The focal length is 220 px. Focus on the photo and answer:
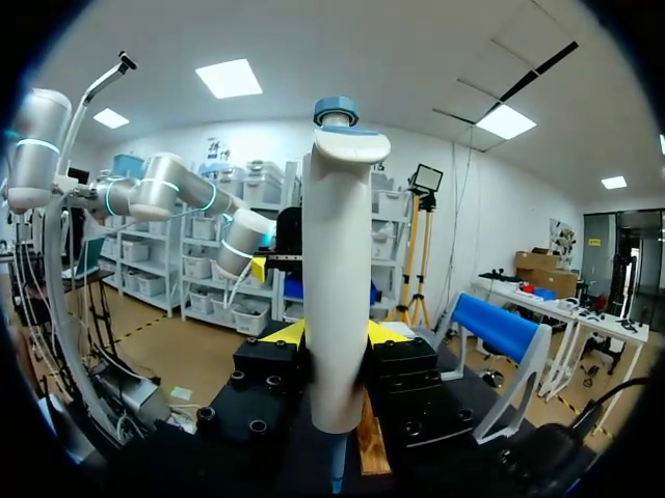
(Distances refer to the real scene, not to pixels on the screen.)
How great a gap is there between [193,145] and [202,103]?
2.366 ft

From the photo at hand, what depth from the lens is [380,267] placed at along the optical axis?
250.0 cm

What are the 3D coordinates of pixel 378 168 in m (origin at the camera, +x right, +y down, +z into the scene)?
(0.502, -0.892, 2.520)

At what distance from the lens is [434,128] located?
2315mm

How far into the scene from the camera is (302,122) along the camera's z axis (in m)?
2.497

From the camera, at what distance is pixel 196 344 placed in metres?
1.586

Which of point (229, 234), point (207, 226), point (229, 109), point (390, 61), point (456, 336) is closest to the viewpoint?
point (229, 234)

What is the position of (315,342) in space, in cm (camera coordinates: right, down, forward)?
(-0.8, 3.7, 7.4)

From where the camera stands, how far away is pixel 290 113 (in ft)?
7.823

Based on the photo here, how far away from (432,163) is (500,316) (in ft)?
8.831

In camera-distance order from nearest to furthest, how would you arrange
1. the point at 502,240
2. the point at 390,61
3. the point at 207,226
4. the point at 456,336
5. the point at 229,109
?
the point at 390,61 < the point at 207,226 < the point at 229,109 < the point at 456,336 < the point at 502,240

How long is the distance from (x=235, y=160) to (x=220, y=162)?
222mm

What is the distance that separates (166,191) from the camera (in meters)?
0.429

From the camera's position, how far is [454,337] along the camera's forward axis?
7.775 ft

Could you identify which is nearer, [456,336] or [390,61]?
[390,61]

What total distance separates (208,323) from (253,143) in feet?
7.479

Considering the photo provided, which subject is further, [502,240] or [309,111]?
[502,240]

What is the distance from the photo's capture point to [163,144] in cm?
241.5

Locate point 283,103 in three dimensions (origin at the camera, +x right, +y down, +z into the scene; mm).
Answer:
(-635, -1637, 2151)

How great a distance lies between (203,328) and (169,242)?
1.025 m

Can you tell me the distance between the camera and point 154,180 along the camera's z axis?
0.398 meters

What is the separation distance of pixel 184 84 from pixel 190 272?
2119 millimetres
